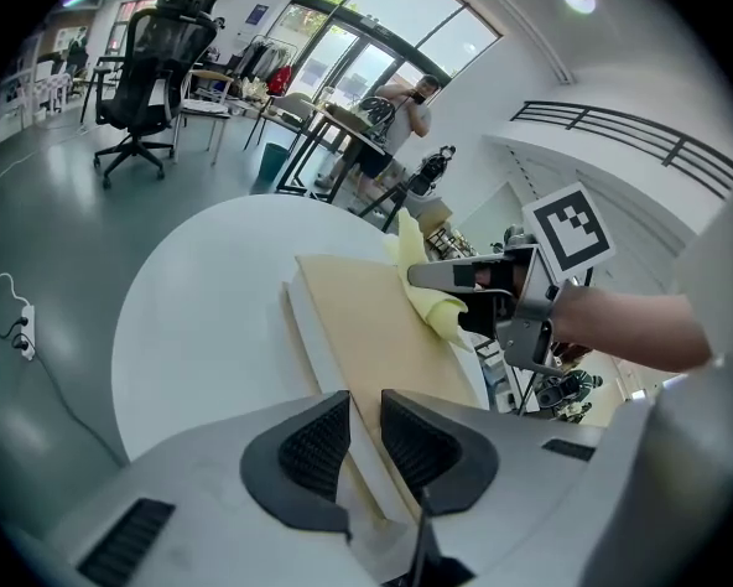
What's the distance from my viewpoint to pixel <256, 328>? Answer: 0.133 meters from the camera.
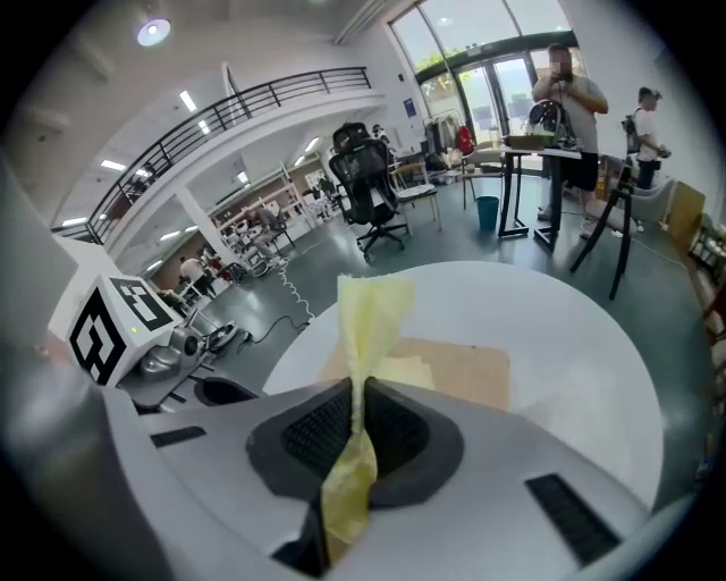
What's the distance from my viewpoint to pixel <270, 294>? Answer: 2.043 meters from the camera.
